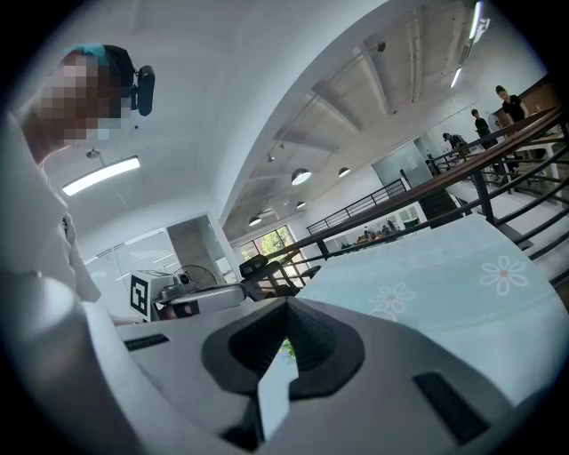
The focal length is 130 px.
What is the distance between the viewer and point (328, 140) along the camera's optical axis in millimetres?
4400

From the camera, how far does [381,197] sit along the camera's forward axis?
535.5cm

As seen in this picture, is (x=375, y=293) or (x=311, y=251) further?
(x=311, y=251)

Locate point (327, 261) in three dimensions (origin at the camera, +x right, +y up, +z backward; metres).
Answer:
(0.339, -0.273, -1.064)

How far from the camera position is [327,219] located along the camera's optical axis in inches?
273.98

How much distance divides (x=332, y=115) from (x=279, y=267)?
4571mm

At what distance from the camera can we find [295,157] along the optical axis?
4403 mm

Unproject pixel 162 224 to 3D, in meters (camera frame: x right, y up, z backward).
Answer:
(-2.438, 0.083, -2.084)

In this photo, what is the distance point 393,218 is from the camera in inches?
199.75

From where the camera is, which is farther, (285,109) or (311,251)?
(311,251)

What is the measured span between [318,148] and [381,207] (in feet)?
15.22

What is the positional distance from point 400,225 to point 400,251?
624.3 centimetres

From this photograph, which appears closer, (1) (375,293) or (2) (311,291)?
(1) (375,293)

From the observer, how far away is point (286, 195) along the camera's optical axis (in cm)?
633.9

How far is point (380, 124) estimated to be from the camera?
4.00m

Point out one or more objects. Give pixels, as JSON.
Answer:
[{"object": "plant", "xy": [289, 347]}]

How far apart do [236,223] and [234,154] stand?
4.20 meters

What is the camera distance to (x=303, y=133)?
141.80 inches
